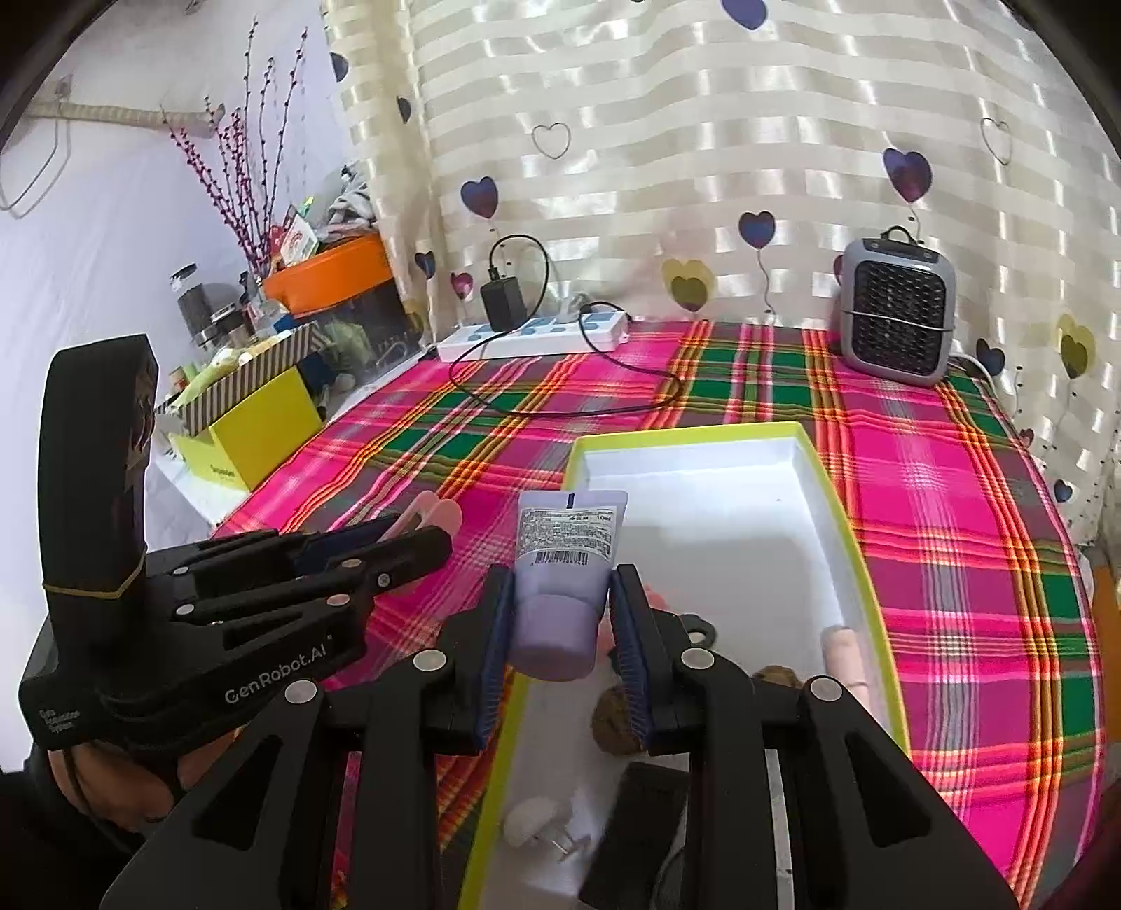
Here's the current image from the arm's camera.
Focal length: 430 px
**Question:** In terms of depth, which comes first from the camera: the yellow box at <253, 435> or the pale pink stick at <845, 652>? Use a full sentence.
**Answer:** When the yellow box at <253, 435> and the pale pink stick at <845, 652> are compared by distance to the camera, the closer is the pale pink stick.

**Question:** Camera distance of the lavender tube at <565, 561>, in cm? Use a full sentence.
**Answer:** Measured from the camera, the lavender tube at <565, 561> is 11.6cm away.

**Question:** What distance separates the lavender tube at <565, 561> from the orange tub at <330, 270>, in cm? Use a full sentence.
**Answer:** A straight line from the lavender tube at <565, 561> to the orange tub at <330, 270> would be 56.3cm long.

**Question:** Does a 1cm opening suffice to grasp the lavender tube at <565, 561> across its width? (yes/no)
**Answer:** No.

